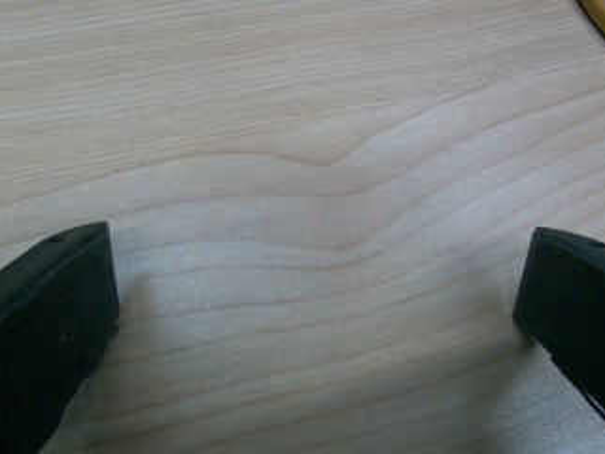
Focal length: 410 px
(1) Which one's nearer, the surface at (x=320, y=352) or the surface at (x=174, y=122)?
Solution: the surface at (x=320, y=352)
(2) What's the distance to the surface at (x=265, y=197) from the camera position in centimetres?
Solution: around 13.5 cm
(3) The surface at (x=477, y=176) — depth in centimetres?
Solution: around 14.5 cm
